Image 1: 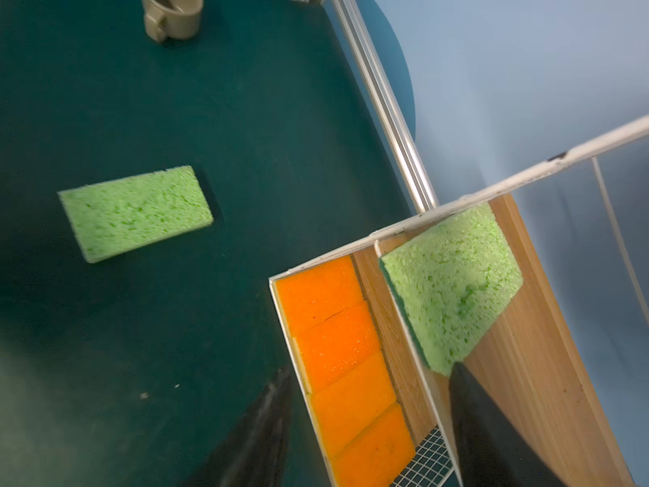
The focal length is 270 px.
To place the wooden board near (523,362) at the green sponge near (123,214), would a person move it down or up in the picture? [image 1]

Up

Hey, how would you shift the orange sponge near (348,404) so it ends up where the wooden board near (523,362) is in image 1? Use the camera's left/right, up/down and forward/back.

5.8 inches to the right; 4.5 inches up; 5.3 inches back

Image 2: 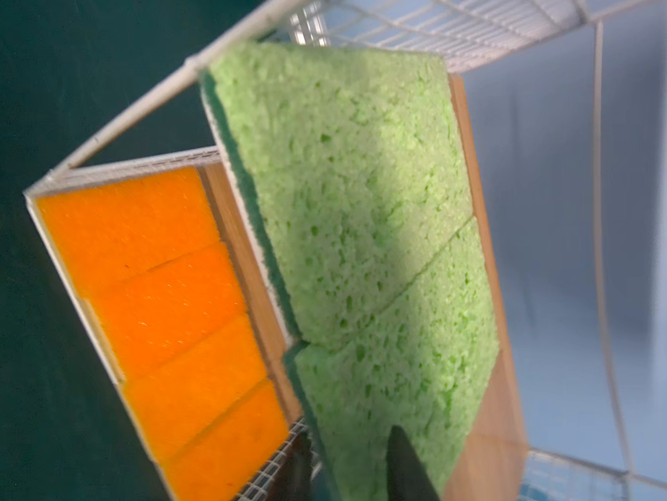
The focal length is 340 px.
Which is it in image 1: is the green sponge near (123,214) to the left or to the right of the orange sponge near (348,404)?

Left

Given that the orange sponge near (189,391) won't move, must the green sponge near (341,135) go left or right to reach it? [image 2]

Left

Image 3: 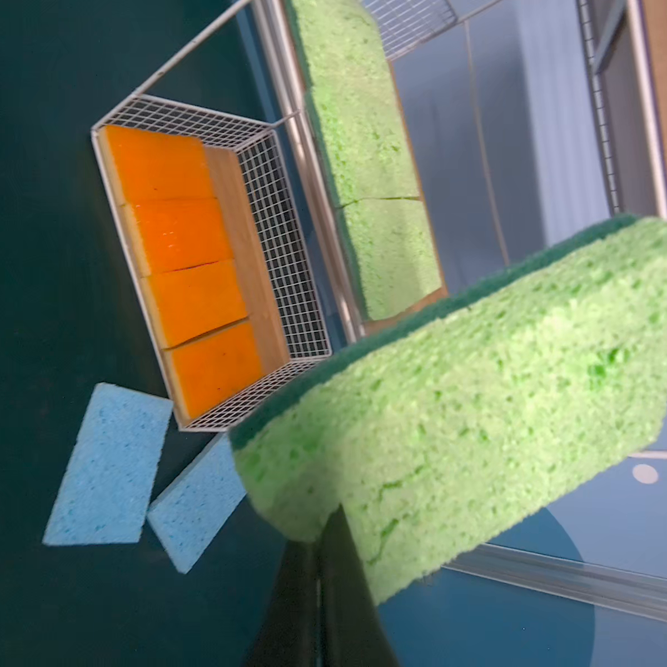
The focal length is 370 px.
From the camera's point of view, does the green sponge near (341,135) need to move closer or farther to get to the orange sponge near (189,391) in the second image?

Farther

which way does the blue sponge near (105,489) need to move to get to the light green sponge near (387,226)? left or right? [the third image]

Right

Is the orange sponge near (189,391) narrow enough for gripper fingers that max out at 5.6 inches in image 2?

Yes

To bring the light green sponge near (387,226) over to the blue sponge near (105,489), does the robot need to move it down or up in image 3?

Down

